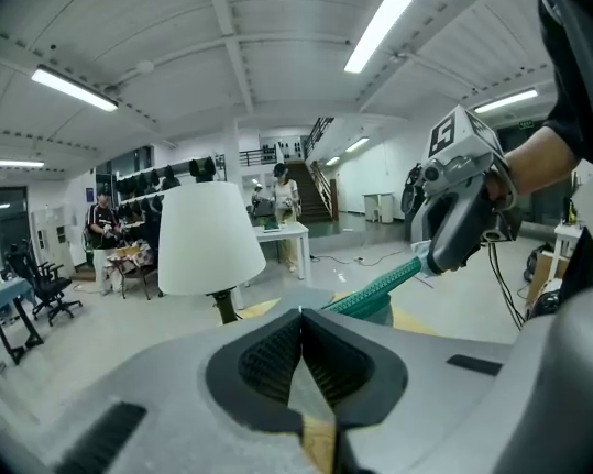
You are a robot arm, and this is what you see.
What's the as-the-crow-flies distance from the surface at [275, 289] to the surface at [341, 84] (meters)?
3.35 meters
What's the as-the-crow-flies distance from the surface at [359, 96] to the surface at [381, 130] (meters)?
1.51 meters
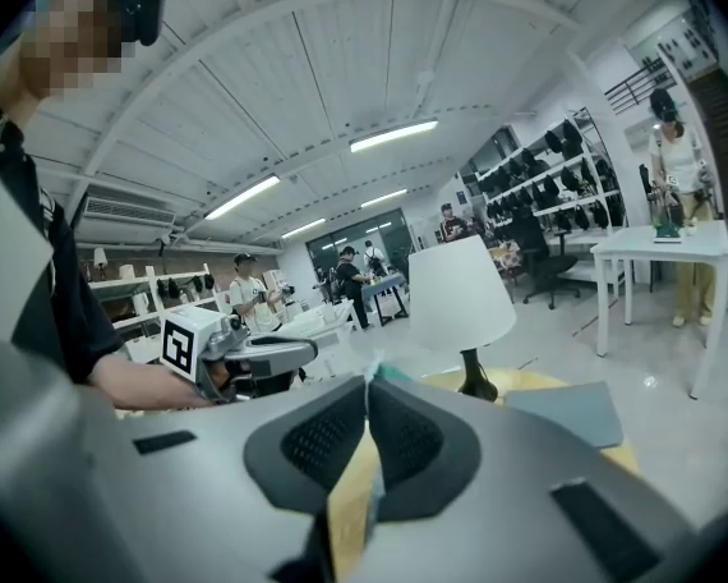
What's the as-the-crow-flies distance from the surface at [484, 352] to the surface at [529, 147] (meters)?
2.48 meters
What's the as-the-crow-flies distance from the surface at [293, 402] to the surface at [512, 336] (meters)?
2.13 meters
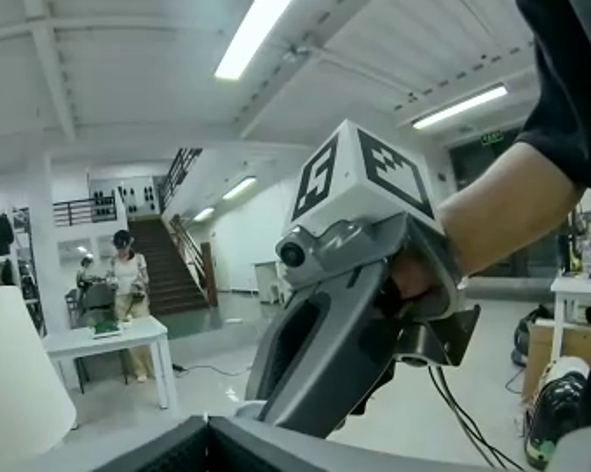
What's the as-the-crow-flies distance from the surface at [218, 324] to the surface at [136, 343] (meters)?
2.29 meters
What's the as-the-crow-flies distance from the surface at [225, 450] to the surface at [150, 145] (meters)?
3.42 meters
